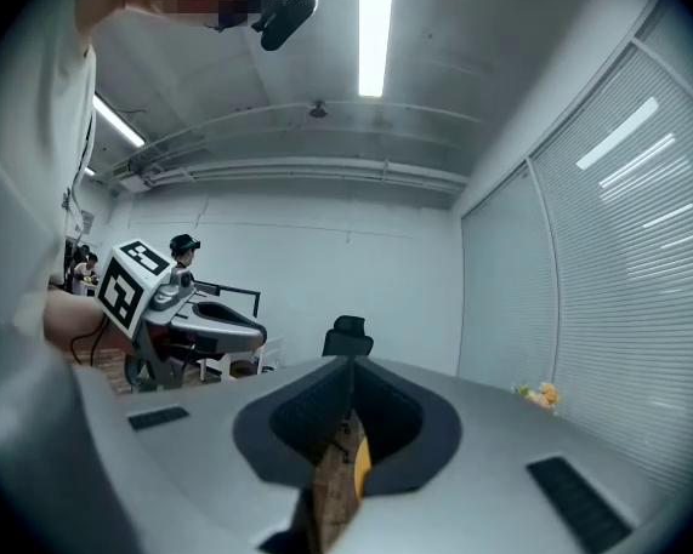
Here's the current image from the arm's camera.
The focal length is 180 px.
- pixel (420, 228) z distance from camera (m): 2.17
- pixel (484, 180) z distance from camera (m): 1.37
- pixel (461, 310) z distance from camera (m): 1.78
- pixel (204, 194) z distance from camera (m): 2.57
